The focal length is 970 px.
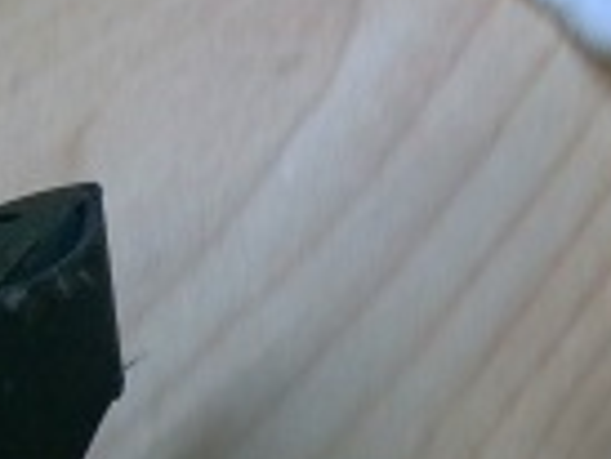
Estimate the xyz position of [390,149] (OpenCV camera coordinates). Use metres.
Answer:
(0.012, -0.011, 0.133)

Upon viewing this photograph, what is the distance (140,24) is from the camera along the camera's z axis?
0.471 ft

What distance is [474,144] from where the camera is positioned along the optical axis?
133 millimetres

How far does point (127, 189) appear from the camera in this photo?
13.1 centimetres

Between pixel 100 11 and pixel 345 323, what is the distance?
0.060 meters

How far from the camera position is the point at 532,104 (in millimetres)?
135

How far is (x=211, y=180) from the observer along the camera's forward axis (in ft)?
0.431

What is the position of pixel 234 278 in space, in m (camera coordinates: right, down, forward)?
(-0.009, 0.006, 0.125)

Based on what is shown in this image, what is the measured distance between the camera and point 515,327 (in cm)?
12.0

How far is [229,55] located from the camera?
141 millimetres

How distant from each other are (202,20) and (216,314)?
0.151ft

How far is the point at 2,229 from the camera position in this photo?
92 mm

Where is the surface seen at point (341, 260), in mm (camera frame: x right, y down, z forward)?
(5, 4, 125)

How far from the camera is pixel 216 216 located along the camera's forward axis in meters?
0.129

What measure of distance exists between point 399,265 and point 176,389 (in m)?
0.032

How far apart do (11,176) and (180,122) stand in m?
0.023

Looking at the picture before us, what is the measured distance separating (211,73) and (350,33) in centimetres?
2.1
